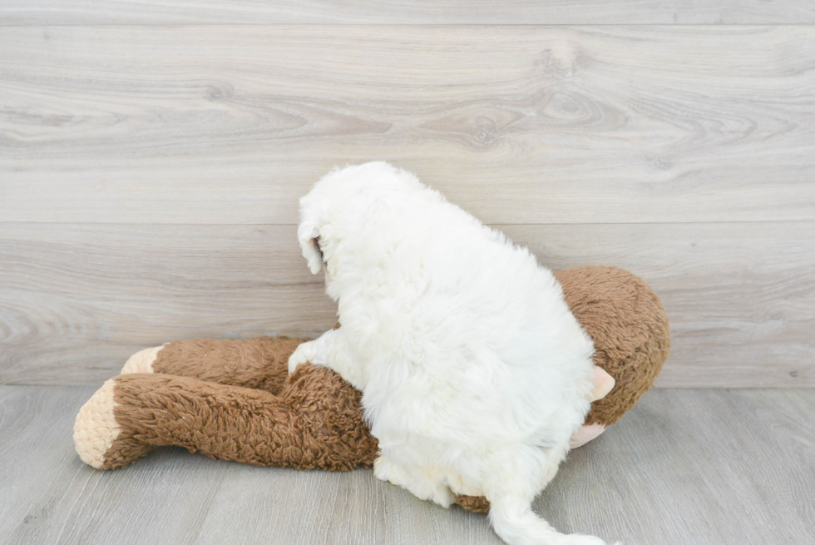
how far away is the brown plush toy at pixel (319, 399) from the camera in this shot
0.716 metres
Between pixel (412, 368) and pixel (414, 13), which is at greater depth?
pixel (414, 13)
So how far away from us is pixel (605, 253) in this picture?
0.816 metres
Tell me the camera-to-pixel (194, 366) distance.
0.792 metres
